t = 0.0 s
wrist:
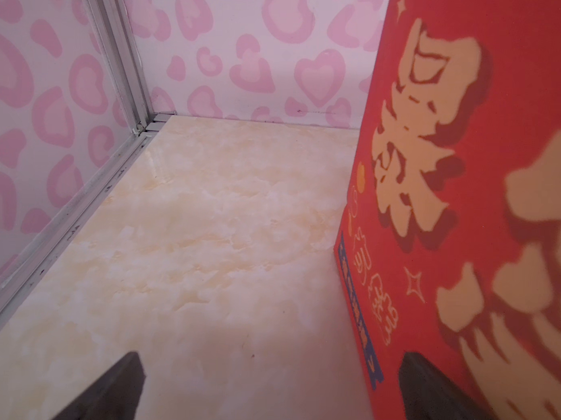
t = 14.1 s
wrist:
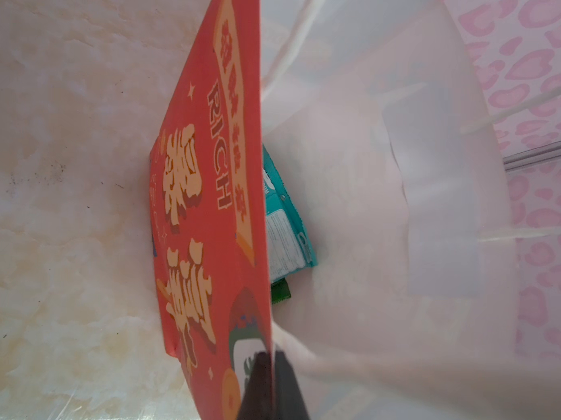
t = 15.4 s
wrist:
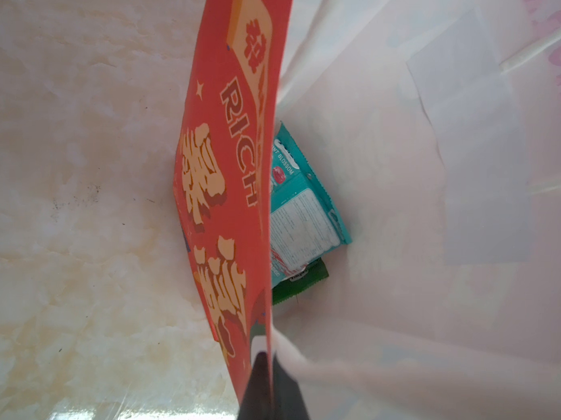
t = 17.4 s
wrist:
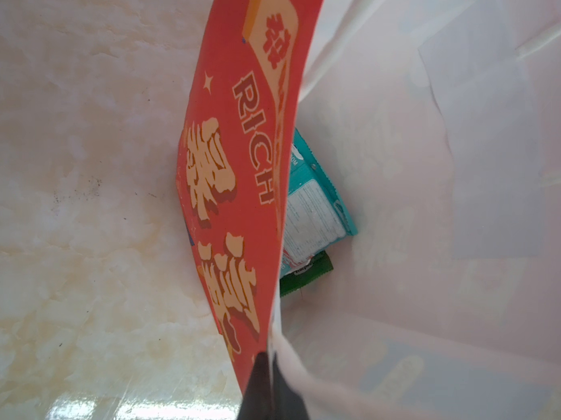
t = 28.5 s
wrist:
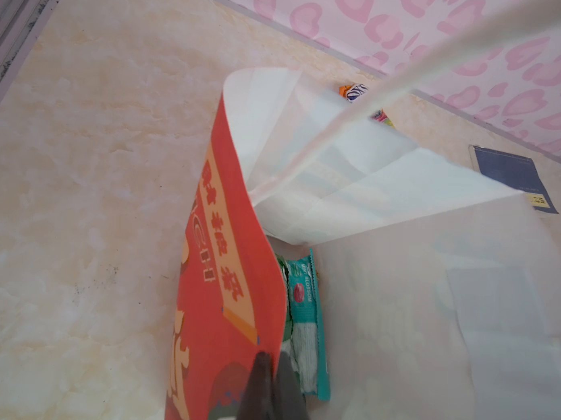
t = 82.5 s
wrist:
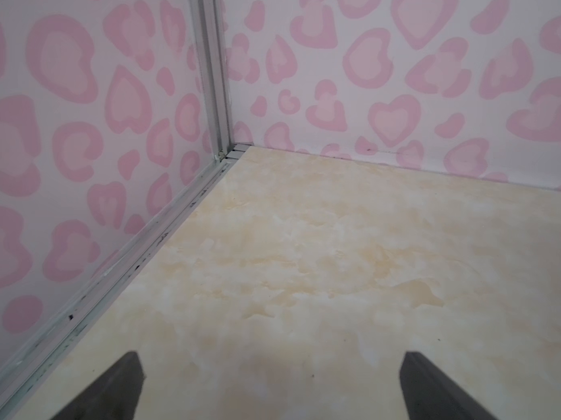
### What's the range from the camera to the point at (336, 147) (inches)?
19 in

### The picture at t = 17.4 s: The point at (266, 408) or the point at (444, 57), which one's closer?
The point at (266, 408)

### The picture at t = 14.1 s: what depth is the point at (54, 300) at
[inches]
10 in

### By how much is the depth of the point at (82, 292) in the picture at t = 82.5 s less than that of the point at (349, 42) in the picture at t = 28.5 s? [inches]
9 in

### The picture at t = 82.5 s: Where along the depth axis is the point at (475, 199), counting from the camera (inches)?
14 in

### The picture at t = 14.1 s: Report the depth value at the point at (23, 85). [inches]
10 in

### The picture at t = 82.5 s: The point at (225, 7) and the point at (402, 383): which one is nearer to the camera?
The point at (402, 383)

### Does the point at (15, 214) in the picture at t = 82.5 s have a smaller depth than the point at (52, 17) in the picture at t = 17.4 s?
Yes

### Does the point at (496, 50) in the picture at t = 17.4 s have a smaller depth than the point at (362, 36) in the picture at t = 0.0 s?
Yes

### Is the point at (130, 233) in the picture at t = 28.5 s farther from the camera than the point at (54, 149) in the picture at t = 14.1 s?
Yes

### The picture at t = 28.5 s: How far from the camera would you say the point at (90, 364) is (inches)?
10 in

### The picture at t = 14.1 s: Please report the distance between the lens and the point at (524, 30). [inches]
21 in

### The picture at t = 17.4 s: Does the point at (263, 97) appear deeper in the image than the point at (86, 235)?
No

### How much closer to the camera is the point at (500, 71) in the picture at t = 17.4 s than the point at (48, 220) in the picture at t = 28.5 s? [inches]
6 in

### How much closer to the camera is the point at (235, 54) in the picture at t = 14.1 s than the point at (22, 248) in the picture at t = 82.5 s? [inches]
6 in

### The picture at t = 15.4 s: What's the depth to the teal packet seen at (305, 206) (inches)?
10 in

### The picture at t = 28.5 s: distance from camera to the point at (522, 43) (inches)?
19 in

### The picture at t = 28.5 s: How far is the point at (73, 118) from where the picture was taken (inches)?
13 in

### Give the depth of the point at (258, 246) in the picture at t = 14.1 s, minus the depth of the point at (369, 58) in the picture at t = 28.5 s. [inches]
-18 in

